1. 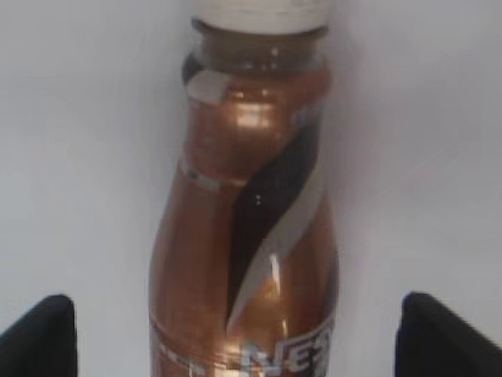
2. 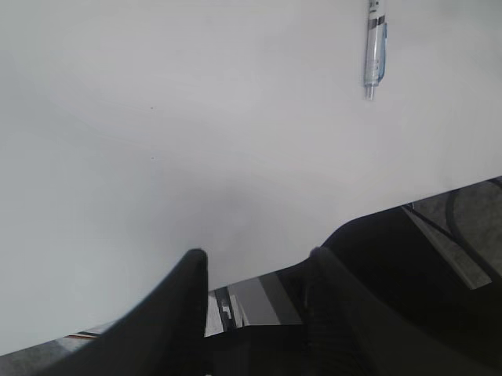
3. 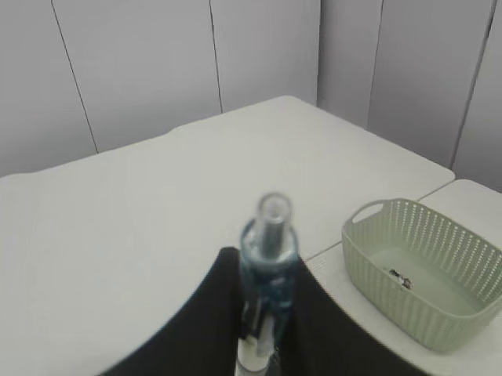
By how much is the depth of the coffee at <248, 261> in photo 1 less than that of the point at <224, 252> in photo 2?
160 millimeters
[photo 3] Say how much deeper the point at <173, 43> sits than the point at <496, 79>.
173 millimeters
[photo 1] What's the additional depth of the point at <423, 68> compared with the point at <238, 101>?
34 millimeters
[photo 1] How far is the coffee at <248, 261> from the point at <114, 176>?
76 millimeters
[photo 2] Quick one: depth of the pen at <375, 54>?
302 millimeters
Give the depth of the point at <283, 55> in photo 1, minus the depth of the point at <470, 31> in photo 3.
-726 millimeters
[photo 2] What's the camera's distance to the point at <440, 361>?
64 millimeters
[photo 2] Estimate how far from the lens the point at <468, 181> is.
343 millimeters
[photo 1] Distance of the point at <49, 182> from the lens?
215 millimeters
